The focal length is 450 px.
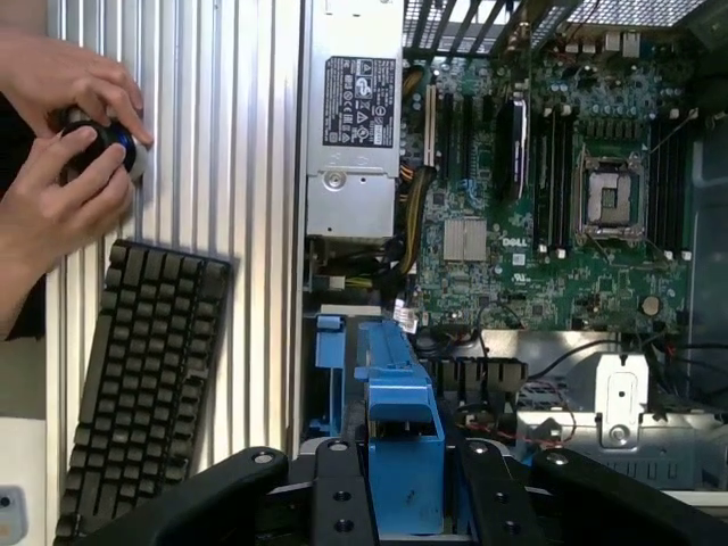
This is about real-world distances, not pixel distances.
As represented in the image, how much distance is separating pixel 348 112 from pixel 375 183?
0.179ft

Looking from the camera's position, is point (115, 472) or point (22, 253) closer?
point (22, 253)

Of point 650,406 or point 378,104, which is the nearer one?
point 378,104

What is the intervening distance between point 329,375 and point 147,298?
0.223m

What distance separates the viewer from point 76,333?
48.9 centimetres

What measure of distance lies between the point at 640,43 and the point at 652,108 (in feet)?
0.221

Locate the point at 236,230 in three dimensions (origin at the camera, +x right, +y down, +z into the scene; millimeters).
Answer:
(-140, -53, 492)

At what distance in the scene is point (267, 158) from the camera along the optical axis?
49.0 centimetres

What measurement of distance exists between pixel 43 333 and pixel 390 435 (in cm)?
58.1

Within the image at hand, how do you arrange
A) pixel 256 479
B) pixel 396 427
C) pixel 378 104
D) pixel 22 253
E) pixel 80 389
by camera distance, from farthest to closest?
pixel 80 389 → pixel 22 253 → pixel 378 104 → pixel 396 427 → pixel 256 479

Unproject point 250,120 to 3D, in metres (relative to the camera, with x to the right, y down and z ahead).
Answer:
(-0.123, -0.173, 0.487)

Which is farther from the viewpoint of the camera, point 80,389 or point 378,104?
point 80,389

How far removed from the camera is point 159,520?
0.078 metres

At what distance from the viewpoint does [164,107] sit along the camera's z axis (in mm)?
484

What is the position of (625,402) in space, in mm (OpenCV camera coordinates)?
(236, 112, 400)

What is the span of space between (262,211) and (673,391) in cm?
48.9

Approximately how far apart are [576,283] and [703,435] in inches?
6.97

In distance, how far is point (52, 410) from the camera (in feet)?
1.616

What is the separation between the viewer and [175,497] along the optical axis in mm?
85

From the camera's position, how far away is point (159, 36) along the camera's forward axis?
0.481 metres

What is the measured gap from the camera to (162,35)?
18.94 inches

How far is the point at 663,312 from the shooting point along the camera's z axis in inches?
19.02

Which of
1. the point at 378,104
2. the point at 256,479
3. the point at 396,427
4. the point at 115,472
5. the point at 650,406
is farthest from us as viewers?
the point at 115,472
